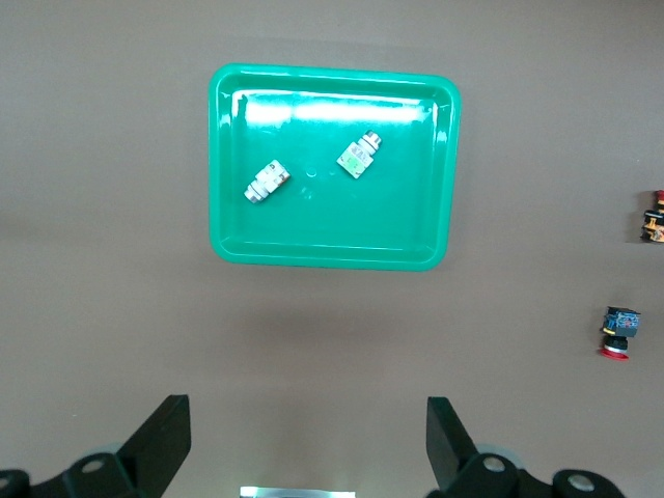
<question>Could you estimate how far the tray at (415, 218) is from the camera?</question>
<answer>58.8 centimeters</answer>
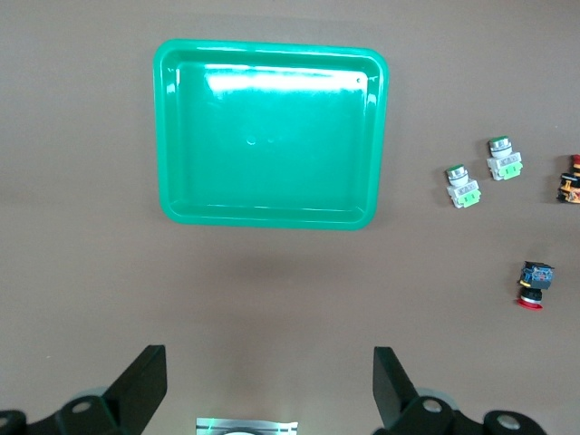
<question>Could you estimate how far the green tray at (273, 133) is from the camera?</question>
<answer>53.9 centimeters</answer>
